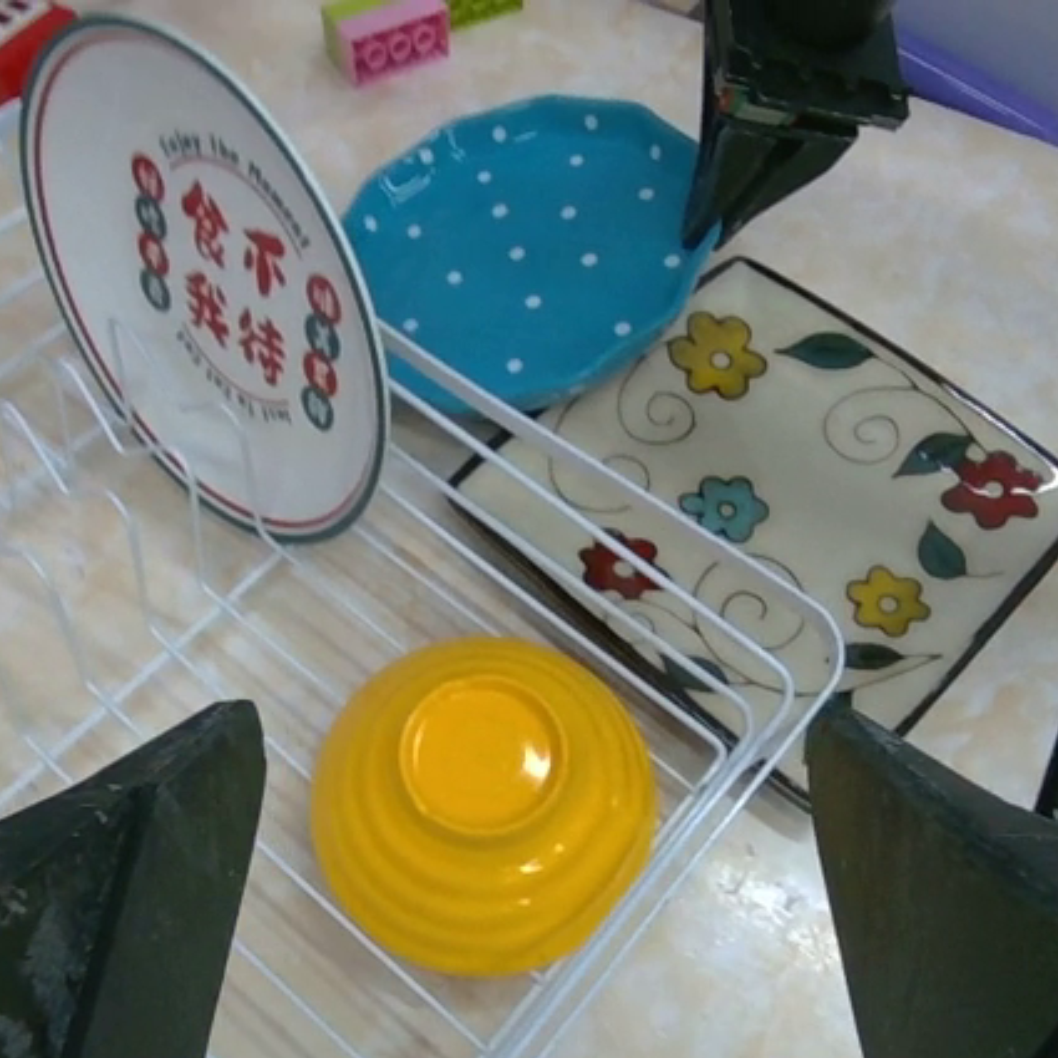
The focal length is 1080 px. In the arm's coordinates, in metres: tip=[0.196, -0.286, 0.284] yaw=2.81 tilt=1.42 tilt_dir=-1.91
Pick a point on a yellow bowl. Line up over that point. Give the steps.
Yellow bowl: at (484, 777)
Going straight down, the gripper lands at: (524, 1017)
Gap right in the image ~ -0.013 m
Gap up in the image ~ 0.073 m
Image right, in the arm's axes = (cos(yaw), sin(yaw)) = (cos(2.81), sin(2.81)) = (-0.946, 0.326)
Image up, in the arm's axes = (-sin(yaw), cos(yaw)) = (-0.326, -0.946)
Move = gap right * image right + gap up * image up = -0.013 * (-0.946, 0.326) + 0.073 * (-0.326, -0.946) = (-0.012, -0.073) m
New position = tip + move = (0.196, -0.286) + (-0.012, -0.073) = (0.184, -0.359) m
Distance to move = sqrt((-0.012)**2 + (-0.073)**2) = 0.074 m
Lined up already (within 0.02 m)? 0.074 >= 0.02, so no
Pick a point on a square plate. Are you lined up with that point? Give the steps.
Square plate: at (837, 461)
Going straight down, the gripper lands at: (524, 1017)
Gap right in the image ~ 0.144 m
Gap up in the image ~ 0.252 m
Image right, in the arm's axes = (cos(yaw), sin(yaw)) = (cos(2.81), sin(2.81)) = (-0.946, 0.326)
Image up, in the arm's axes = (-sin(yaw), cos(yaw)) = (-0.326, -0.946)
Move = gap right * image right + gap up * image up = 0.144 * (-0.946, 0.326) + 0.252 * (-0.326, -0.946) = (-0.218, -0.191) m
New position = tip + move = (0.196, -0.286) + (-0.218, -0.191) = (-0.022, -0.477) m
Distance to move = sqrt((-0.218)**2 + (-0.191)**2) = 0.290 m
Lined up (within 0.02 m)? 0.290 >= 0.02, so no
